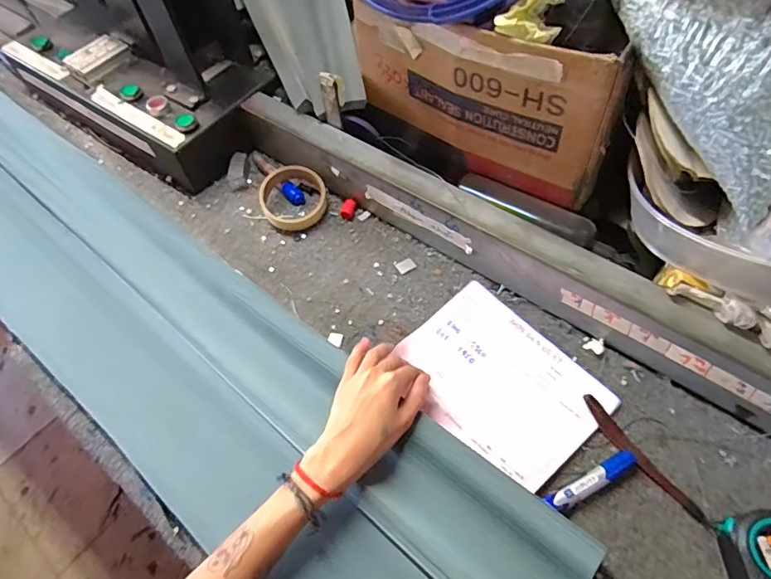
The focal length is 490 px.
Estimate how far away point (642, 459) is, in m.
0.442
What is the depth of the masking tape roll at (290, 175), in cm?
65.5
